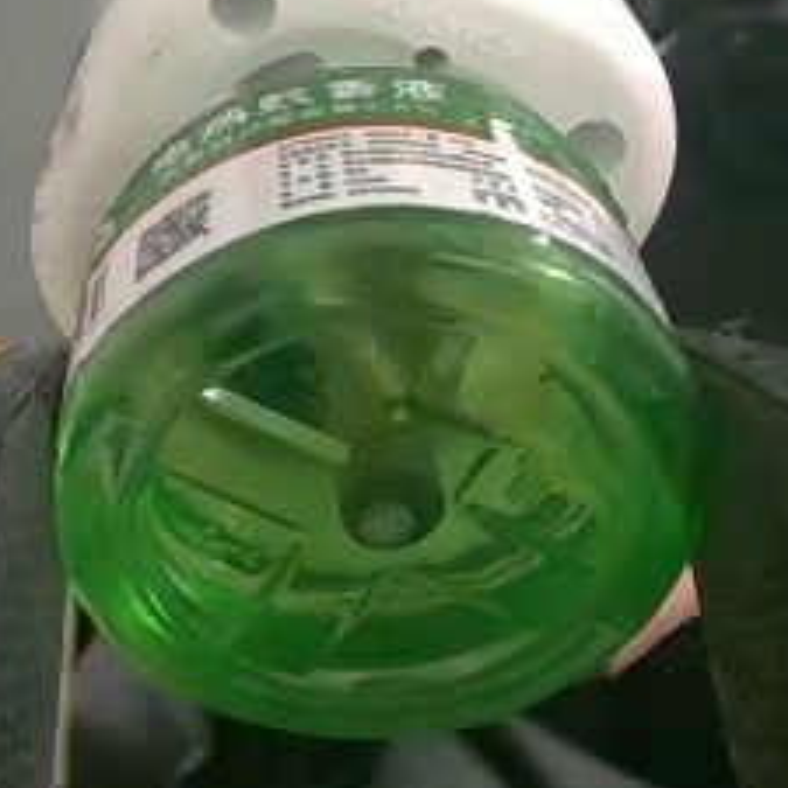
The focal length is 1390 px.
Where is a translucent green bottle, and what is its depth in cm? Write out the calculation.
Location: (379, 439)
Edge pixels: (379, 71), (379, 733)
Apparent size = 733 - 71 = 662 px
Actual size ≈ 4.6 cm
Depth = focal length × actual size / apparent size = 1390 × 4.6 / 662 = 9.7 cm
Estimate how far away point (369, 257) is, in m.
0.080
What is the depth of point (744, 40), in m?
0.311
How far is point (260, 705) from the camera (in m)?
0.095
